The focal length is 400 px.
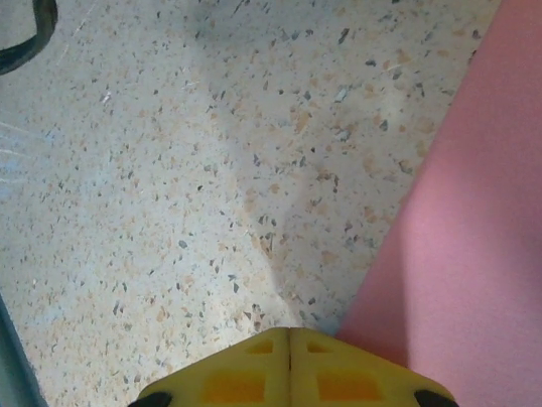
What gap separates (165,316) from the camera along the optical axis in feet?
0.447

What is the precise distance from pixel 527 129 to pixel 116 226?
15.0 centimetres

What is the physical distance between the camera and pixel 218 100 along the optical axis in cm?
13.3

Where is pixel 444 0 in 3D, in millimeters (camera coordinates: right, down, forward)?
(39, -45, 86)

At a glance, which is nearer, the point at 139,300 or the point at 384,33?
the point at 384,33

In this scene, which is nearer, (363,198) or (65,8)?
(363,198)

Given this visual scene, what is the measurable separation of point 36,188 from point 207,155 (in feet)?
0.495

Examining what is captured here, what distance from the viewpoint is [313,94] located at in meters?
0.107

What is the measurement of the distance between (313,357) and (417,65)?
6.7cm

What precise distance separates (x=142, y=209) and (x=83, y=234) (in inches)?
1.96

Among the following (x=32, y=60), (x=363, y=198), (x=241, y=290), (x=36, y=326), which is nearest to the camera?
(x=363, y=198)

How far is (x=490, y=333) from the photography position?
0.066m

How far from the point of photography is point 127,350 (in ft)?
0.490

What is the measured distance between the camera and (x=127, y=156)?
168 millimetres

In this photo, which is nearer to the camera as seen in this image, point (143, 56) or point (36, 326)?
point (143, 56)

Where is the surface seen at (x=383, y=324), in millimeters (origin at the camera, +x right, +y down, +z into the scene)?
(23, 25, 80)

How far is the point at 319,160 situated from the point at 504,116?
4.5cm

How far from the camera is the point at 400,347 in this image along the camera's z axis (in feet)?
0.255

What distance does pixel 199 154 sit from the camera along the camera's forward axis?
0.136m

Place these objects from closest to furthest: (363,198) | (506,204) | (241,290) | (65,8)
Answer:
1. (506,204)
2. (363,198)
3. (241,290)
4. (65,8)

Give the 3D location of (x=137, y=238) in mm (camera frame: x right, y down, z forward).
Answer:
(-52, 14, 155)

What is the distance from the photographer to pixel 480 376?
0.068 m

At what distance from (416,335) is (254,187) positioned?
6.1 centimetres
